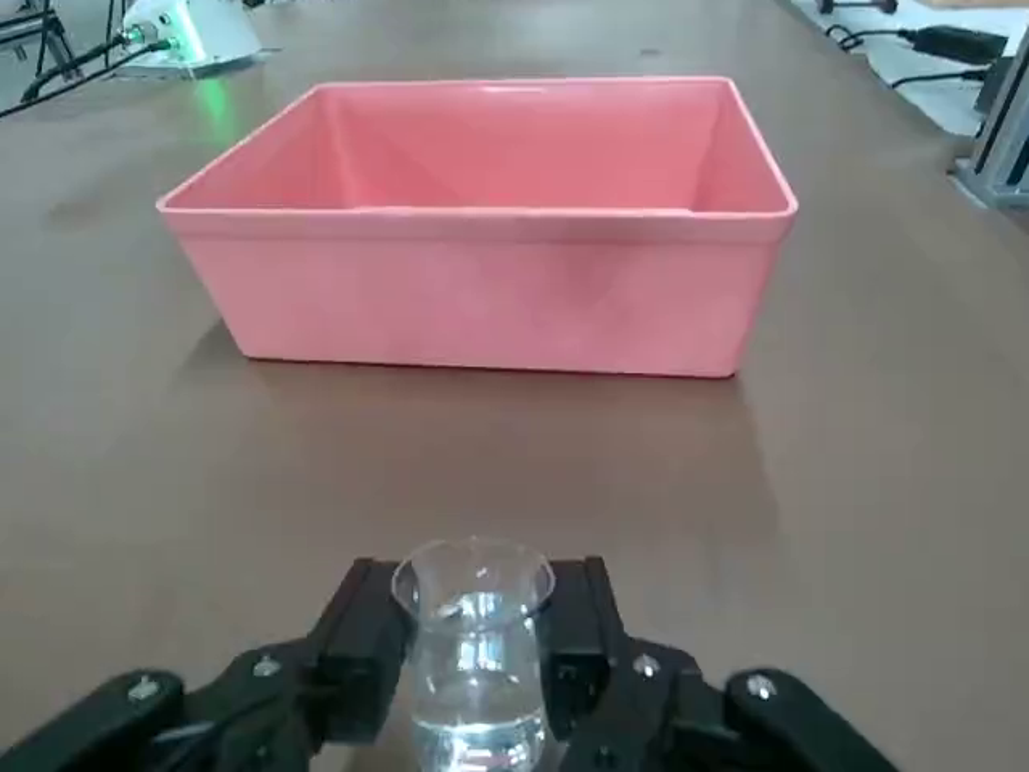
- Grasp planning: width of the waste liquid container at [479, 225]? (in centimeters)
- 30.4 centimeters
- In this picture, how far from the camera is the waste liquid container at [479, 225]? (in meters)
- 0.296 meters
